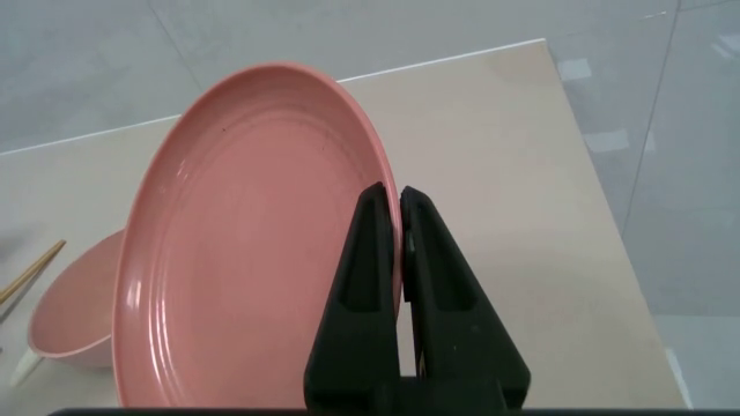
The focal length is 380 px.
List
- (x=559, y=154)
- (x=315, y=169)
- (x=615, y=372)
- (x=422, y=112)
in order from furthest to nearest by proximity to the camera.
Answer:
(x=422, y=112) > (x=559, y=154) > (x=615, y=372) > (x=315, y=169)

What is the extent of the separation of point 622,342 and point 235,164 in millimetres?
247

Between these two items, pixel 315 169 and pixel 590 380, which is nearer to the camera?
pixel 315 169

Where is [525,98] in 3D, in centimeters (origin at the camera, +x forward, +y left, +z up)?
(44.0, -18.8, 12.8)

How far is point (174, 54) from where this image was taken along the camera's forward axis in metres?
0.708

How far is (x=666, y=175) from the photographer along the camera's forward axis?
0.655 meters

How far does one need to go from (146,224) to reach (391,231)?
0.448ft

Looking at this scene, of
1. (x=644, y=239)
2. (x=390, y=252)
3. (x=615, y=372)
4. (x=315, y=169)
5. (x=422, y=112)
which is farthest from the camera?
(x=644, y=239)

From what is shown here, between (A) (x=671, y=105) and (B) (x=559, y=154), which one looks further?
(A) (x=671, y=105)

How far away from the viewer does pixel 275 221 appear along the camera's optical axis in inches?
6.20

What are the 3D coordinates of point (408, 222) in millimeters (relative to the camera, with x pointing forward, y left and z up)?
(102, -12, -4)

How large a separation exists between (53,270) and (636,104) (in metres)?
0.881

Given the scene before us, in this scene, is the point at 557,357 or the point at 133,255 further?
the point at 557,357

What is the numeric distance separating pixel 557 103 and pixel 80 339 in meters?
0.530

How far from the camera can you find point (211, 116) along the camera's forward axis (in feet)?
0.561

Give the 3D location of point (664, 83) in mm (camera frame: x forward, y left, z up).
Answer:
(557, -448, 186)

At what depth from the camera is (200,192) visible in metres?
0.179

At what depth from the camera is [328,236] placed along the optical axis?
14.1 centimetres

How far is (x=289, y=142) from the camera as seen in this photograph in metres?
0.158

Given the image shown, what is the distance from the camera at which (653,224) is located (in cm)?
73.3

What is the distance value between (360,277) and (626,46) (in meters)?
0.631

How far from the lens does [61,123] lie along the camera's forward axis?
920 mm

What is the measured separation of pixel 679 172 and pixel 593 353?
0.602 metres
